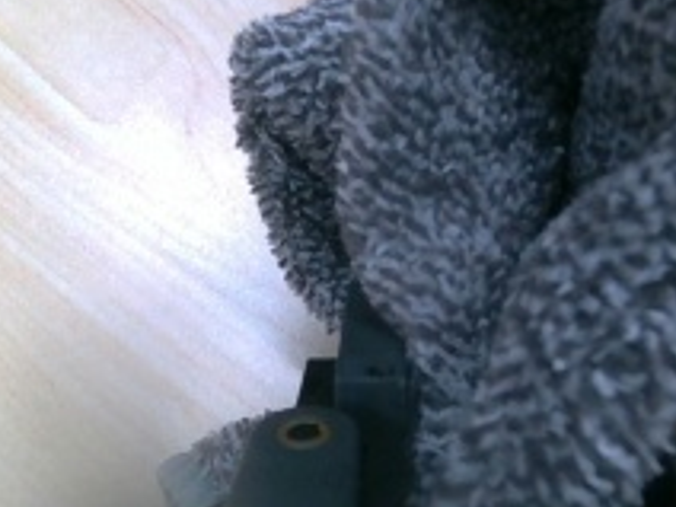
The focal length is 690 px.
Query: Is the surface at x=406, y=390 less than 0.045 m away from where the picture was taken? Yes or no?
Result: No
Query: Is the surface at x=419, y=224 less than 0.039 m away from where the picture was taken? Yes or no?
Result: No
Query: Is the surface at x=546, y=199 less than 0.04 m away from where the picture was taken? Yes or no?
Result: No
Query: Is the surface at x=84, y=400 less than 0.06 m away from where the picture was taken? Yes or no?
Result: No
Query: Is the surface at x=550, y=314 less than 0.04 m away from where the picture was taken? Yes or no?
Result: No
Query: Is the surface at x=314, y=489 less than 0.037 m away from where the picture was taken? Yes or no?
Result: No
Query: How far would I have to move to get from the surface at x=84, y=400 to the surface at x=314, y=489 in a straight line? A rough figure will do.
Result: 0.08 m
